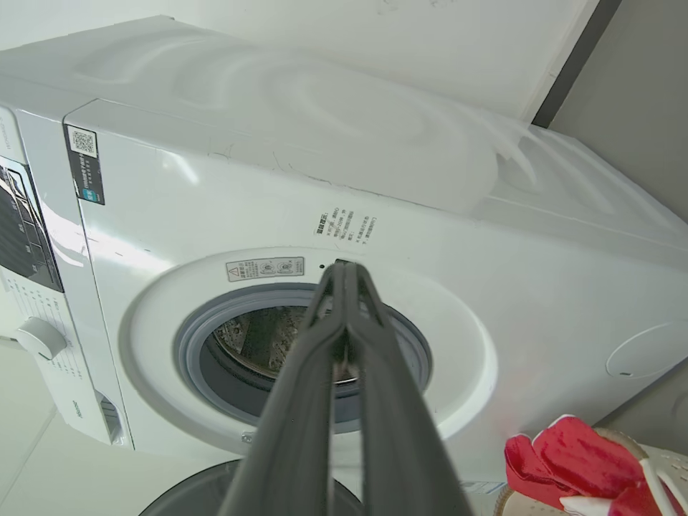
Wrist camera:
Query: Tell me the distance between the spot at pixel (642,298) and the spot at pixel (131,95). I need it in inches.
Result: approximately 21.4 inches
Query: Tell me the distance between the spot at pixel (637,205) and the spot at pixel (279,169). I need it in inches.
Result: approximately 20.0 inches
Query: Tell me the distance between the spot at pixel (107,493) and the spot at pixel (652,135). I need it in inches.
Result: approximately 62.7 inches
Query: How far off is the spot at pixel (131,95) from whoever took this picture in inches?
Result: approximately 12.2 inches
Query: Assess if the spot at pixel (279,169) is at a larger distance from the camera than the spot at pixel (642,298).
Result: no
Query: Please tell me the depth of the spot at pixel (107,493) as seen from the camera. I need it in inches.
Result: approximately 40.4 inches
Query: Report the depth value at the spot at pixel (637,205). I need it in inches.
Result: approximately 19.3 inches
